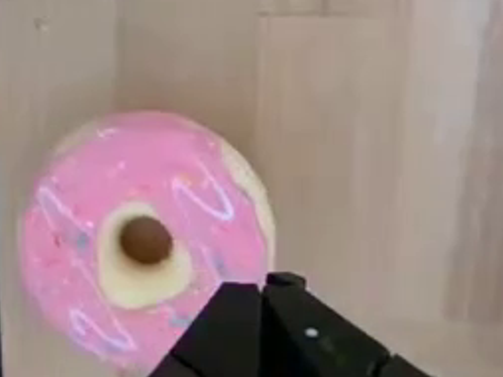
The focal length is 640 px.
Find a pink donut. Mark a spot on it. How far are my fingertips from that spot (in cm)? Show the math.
Where the fingertips would meet: pixel (258, 295), depth ≈ 10.9 cm
Pink donut: pixel (141, 165), depth ≈ 19.0 cm
Ahead = object depth - fingertip depth = 19.0 - 10.9 = 8.1 cm
Right of the fingertips ≈ -2.7 cm
Down from the fingertips ≈ -2.5 cm
Straight-line distance = √(ahead² + right² + down²) = √(8.1² + (-2.7)² + (-2.5)²) = 8.9 cm
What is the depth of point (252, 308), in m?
0.089
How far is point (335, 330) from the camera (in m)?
0.081
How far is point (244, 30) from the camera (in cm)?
20.6
